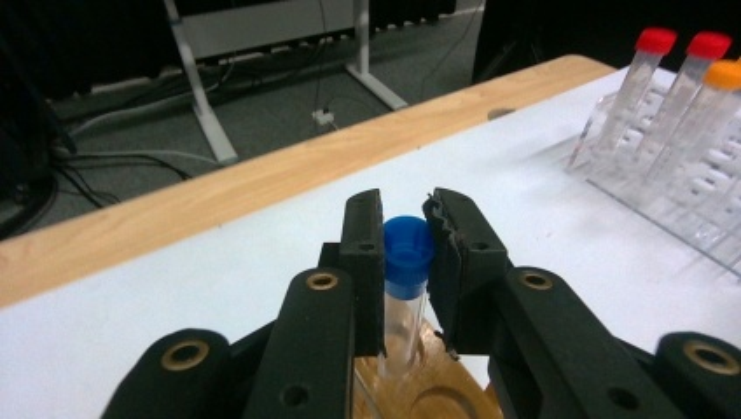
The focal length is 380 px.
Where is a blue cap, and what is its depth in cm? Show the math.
Position in the image: (408, 238)
Opposite edges: (408, 217), (408, 299)
Size in the image = 299 - 217 = 82 px
Real size ≈ 2.1 cm
Distance = focal length × real size / size in the image = 380 × 2.1 / 82 = 9.7 cm
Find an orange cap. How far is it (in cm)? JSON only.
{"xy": [720, 81], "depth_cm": 24.1}
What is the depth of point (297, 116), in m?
1.60
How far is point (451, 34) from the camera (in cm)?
230.2
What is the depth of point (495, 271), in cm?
7.2
